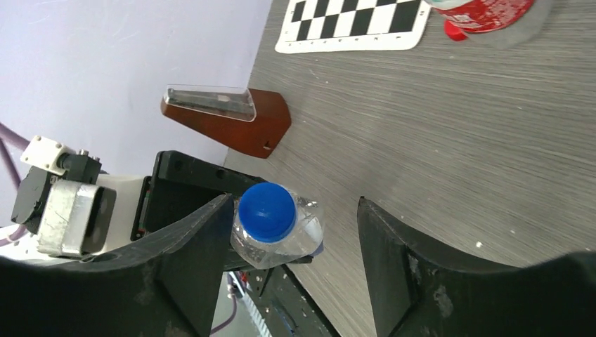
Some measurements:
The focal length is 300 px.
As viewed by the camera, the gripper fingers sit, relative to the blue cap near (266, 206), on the right.
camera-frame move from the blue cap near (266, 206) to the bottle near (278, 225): 0.3 inches right, 0.4 inches down and 0.1 inches back
